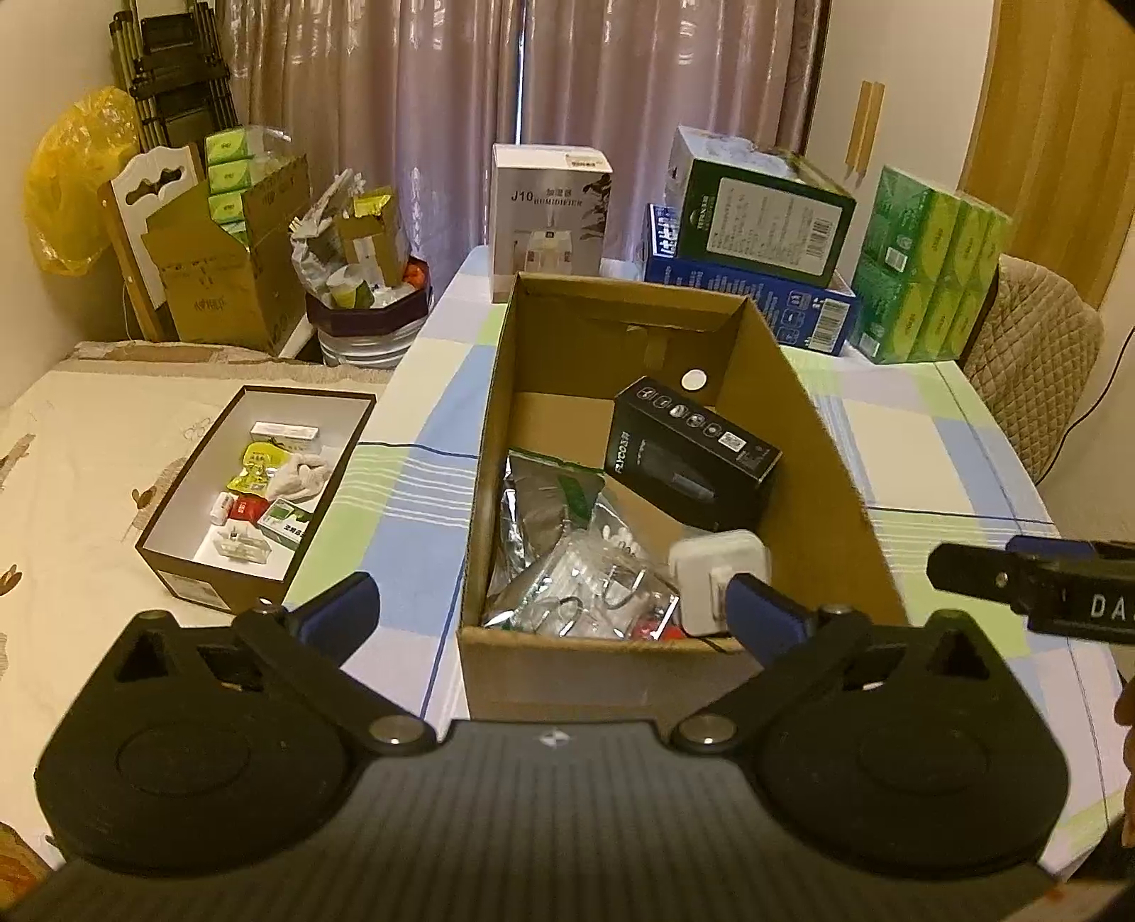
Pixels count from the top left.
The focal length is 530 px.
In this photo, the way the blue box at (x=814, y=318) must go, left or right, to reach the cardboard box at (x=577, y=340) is left.
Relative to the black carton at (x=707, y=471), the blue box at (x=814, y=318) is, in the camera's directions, 221 millimetres to the right, 183 millimetres up and 233 millimetres forward.
